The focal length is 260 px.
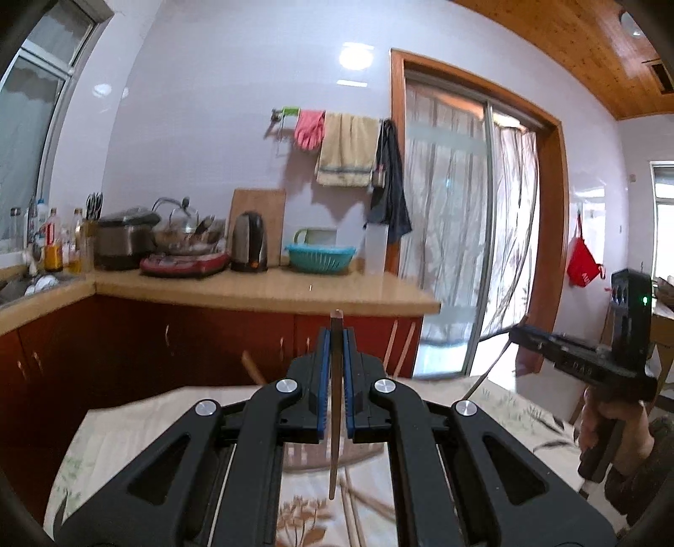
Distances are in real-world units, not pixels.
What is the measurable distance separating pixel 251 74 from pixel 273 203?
0.758 metres

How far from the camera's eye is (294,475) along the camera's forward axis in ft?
1.006

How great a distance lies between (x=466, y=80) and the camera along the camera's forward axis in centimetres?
115.7

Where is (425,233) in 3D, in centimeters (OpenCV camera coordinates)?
(53.9, -23.1, 150.4)

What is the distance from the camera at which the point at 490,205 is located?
144.3cm

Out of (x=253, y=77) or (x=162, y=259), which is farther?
(x=253, y=77)

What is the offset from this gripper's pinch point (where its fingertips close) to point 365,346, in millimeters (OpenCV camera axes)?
(80, 178, 584)

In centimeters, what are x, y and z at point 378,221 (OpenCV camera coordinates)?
(18.4, -21.9, 111.3)

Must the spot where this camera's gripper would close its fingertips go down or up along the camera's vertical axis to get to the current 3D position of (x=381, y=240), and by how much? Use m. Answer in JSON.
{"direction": "up", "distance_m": 0.156}

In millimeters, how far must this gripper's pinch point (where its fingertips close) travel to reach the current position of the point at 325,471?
341

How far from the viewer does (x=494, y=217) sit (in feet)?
4.701

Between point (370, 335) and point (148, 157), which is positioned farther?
point (148, 157)

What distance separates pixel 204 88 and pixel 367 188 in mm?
1059

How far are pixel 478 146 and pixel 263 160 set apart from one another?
4.602ft

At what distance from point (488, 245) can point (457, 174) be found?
0.502 m

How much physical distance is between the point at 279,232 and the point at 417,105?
1223 mm

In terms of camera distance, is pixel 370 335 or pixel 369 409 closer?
pixel 369 409

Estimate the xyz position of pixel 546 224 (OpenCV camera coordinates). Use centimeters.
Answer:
(164.3, -36.9, 151.3)

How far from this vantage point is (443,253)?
60.36 inches

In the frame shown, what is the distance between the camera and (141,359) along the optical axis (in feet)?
2.108

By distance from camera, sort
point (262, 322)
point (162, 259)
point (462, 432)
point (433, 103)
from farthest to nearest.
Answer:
1. point (433, 103)
2. point (162, 259)
3. point (262, 322)
4. point (462, 432)

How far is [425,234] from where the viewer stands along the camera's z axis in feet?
4.935

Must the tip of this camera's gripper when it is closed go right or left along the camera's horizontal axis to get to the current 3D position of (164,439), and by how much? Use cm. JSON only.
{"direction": "left", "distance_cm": 4.7}

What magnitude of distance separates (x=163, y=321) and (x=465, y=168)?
5.896 feet

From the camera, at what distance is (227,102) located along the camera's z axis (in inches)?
40.93

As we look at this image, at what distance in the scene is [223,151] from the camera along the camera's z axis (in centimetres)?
108.3

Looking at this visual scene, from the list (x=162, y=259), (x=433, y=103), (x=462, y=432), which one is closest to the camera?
(x=462, y=432)
